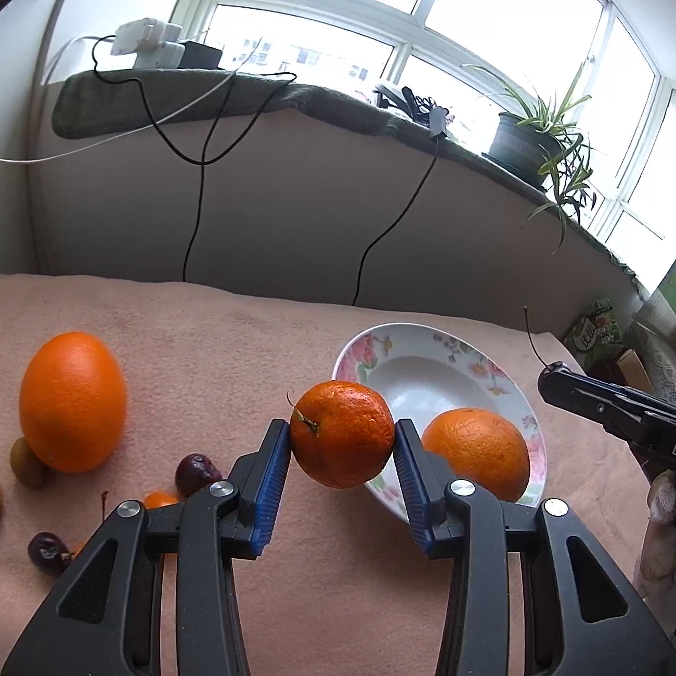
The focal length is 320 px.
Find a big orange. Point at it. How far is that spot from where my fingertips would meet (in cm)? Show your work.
Where the fingertips would meet: at (341, 429), depth ~ 13.1 cm
Big orange: at (341, 423), depth ~ 10.0 cm
Forward = object depth - fingertip depth = 10.0 - 13.1 = -3.1 cm
Right of the fingertips ~ 0.0 cm
Down from the fingertips ~ -1.0 cm
Straight-line distance = sqrt(forward**2 + right**2 + down**2) = sqrt((-3.1)**2 + 0.0**2 + (-1.0)**2) = 3.3 cm
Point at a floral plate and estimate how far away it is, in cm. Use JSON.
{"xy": [425, 372], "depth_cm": 25.8}
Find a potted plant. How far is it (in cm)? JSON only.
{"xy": [529, 142], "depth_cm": 40.3}
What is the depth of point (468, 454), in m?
0.149
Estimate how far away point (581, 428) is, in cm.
29.7
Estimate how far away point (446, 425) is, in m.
0.168
